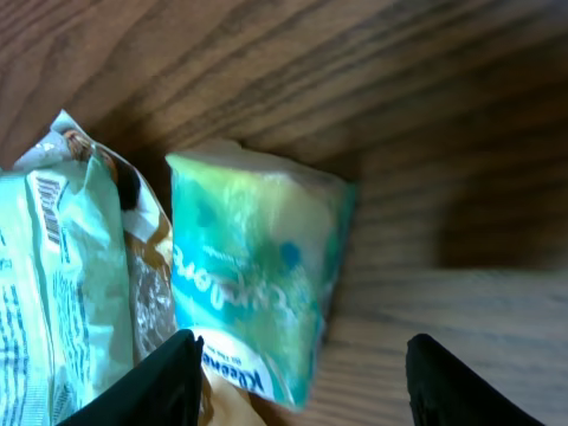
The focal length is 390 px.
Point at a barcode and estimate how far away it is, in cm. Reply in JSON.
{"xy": [50, 188], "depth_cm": 12.5}
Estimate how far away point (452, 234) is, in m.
0.107
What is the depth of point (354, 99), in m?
0.107
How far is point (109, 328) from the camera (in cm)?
13.6
